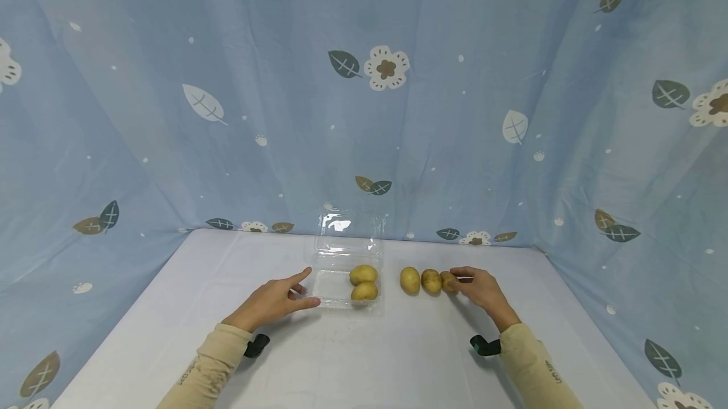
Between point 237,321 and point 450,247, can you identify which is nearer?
point 237,321

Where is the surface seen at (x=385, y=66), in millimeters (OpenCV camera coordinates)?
(34, -275, 473)

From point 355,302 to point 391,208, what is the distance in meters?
0.268

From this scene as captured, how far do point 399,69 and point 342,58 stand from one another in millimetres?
103

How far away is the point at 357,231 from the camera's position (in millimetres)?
724

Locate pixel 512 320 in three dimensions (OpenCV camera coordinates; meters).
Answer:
(0.257, 0.228, 0.465)

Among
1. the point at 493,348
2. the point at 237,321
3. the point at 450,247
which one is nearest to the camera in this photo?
the point at 237,321

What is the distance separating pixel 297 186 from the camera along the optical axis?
632 mm

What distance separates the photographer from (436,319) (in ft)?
1.884

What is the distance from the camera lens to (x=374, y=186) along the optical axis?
0.639 m

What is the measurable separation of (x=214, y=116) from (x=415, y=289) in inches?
23.07

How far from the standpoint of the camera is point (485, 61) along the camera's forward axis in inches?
18.70

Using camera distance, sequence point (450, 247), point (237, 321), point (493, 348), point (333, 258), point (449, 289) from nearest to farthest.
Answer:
point (237, 321)
point (493, 348)
point (449, 289)
point (333, 258)
point (450, 247)

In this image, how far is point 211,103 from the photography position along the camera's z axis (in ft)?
1.626

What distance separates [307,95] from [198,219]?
1.503 feet

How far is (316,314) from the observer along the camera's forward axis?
54.8 cm

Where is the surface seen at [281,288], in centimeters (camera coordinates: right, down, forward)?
(-15.6, 17.1, 48.3)

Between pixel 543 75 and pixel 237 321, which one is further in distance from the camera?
pixel 543 75

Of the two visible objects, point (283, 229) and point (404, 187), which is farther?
point (283, 229)

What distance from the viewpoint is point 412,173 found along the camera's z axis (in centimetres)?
61.8

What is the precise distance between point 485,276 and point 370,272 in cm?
24.6

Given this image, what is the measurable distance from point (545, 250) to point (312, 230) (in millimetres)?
672

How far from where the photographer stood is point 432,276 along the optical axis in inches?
24.34
